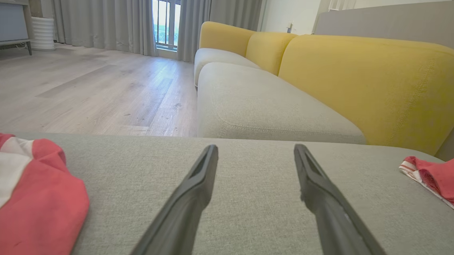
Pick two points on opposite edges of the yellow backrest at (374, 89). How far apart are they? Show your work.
Actual span ≈ 41.5 cm
Edge pixels: (366, 139), (383, 39)
Span in pixels = √((383 − 366)² + (139 − 39)²) = 101 px
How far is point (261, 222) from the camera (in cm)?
19.7
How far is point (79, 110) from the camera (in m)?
1.089
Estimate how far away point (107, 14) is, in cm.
272.2
